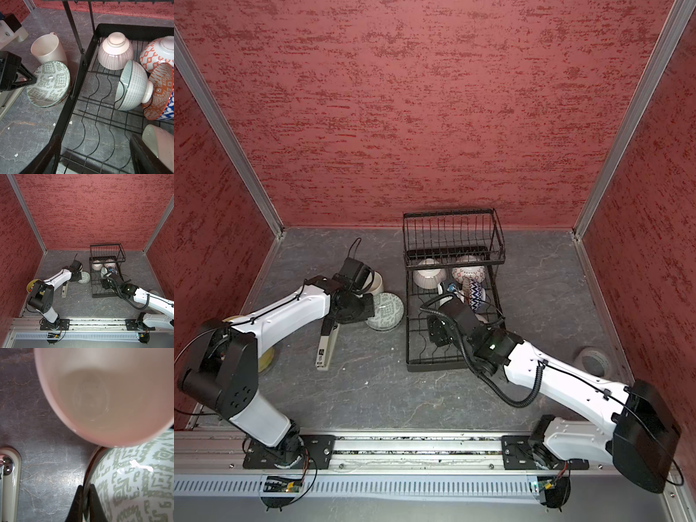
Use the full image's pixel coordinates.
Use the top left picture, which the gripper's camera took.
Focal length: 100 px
What lateral offset separates the pale green bowl at column 131, row 86 from the gripper's fingertips? -> 6.9cm to the right.
Compute the lateral displacement of the ribbed pink-striped bowl at column 115, row 55 from the center of the fingertips. -> 6.2cm to the right.
What would it take, sideways and vertically, for the arm to point at the orange-patterned bowl at column 164, row 54? -> 17.5cm to the right, then 4.2cm up.
Do you know how far the fingertips are from the pale pink bowl at column 167, row 150? -> ~10.6cm.
Depth estimate for the dish rack at column 144, row 28, please. -> ~30.0cm.
Q: in the end effector's frame, how should the end effector translate to align with the dish rack at column 144, row 28? -> 16.0cm to the right, then 9.6cm up.
Distance of the cream stapler at column 1, row 103 from the gripper fingertips? -> ~34.8cm.
How far in front of the end effector tip, along its axis, is the pale green bowl at column 131, row 86? -> ~9.3cm.
